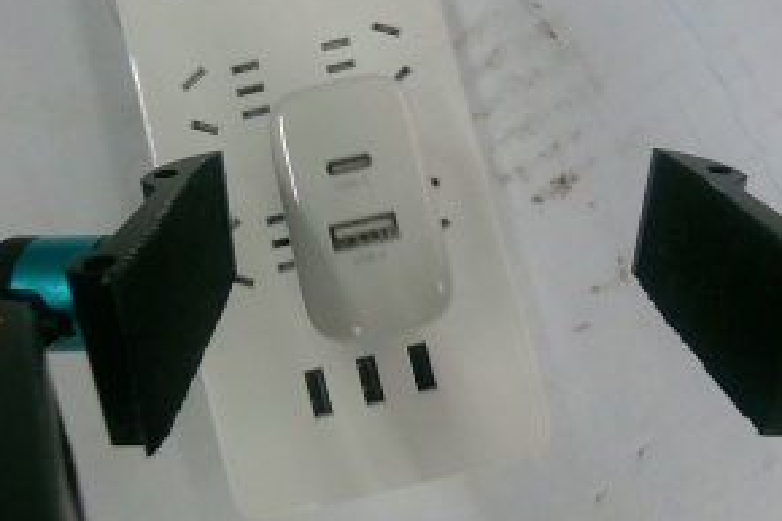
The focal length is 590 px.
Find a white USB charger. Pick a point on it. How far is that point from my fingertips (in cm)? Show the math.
Where the fingertips would meet: pixel (433, 255), depth: about 11.2 cm
White USB charger: pixel (357, 206), depth: about 15.6 cm
Forward = object depth - fingertip depth = 15.6 - 11.2 = 4.4 cm
Right of the fingertips: about -1.7 cm
Down from the fingertips: about -1.0 cm
Total distance = sqrt(forward^2 + right^2 + down^2) = sqrt(4.4^2 + (-1.7)^2 + (-1.0)^2) = 4.8 cm
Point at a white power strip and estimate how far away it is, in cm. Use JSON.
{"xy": [225, 20], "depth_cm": 16.0}
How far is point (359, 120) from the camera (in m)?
0.157
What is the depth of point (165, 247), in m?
0.086
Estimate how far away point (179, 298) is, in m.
0.090
